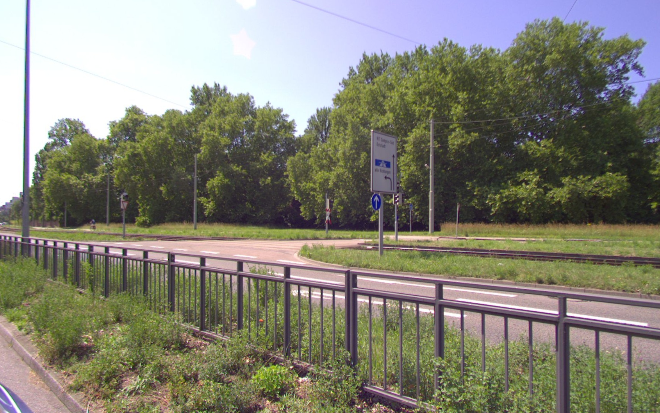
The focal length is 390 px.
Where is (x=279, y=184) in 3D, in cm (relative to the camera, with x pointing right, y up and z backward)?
(-812, 349, -6235)

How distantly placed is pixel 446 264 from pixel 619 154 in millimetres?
39266

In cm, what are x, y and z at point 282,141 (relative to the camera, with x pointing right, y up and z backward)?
(-887, 1176, -7262)

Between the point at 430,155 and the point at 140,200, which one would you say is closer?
the point at 430,155

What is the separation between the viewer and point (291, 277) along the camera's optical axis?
36.0 feet

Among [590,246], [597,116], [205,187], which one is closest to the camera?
[590,246]

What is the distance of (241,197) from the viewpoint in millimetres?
67462

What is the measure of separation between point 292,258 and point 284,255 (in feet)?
4.39

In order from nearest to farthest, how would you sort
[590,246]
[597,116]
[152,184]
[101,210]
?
[590,246]
[597,116]
[152,184]
[101,210]

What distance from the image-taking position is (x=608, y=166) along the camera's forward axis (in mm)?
37824

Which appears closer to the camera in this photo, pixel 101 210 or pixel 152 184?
pixel 152 184

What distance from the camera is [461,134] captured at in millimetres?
40258

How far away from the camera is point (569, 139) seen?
40264 millimetres

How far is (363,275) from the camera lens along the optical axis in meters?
11.9

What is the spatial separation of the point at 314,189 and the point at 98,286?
46116mm

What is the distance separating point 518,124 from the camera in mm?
45148

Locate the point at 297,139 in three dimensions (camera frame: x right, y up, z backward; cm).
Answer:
(-649, 1279, -7667)

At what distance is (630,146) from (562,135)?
6146 mm

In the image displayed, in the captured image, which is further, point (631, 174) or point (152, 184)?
point (152, 184)

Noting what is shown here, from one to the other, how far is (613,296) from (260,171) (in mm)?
58804

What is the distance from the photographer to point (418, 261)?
1236 centimetres

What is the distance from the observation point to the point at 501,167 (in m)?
41.1

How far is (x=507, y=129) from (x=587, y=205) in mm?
12001
